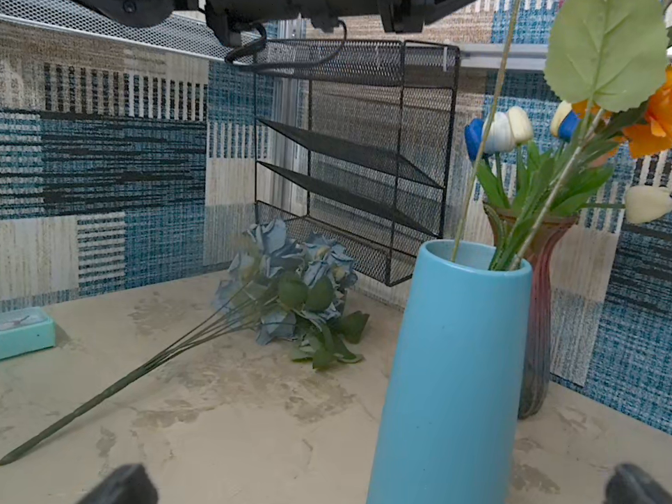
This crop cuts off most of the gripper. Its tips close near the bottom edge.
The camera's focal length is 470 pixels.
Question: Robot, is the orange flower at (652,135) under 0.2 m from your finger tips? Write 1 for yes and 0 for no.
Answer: 0

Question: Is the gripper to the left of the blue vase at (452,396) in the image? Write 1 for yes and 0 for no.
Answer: 1

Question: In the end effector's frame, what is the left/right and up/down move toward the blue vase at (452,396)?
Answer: right by 0.047 m, then down by 0.121 m

